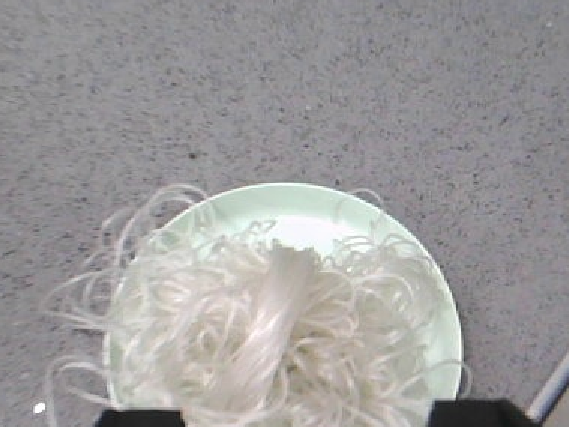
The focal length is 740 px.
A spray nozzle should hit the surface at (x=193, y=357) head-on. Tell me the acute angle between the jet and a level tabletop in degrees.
~48°
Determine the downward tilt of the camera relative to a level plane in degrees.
~60°
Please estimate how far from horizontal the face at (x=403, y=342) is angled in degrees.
~41°
